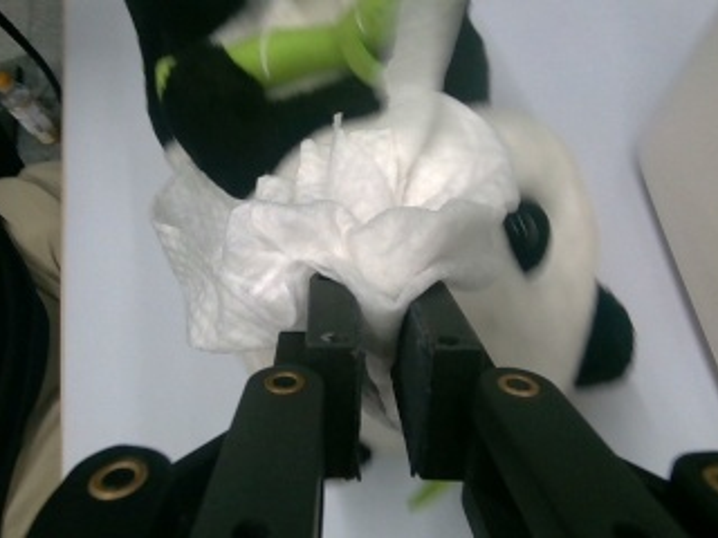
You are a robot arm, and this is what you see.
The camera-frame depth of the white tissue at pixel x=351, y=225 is 97 mm.
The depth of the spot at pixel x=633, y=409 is 214 mm.
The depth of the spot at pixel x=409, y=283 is 94 mm.
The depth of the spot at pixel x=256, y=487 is 50 mm.
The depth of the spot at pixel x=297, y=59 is 159 mm.
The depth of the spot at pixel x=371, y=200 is 104 mm.
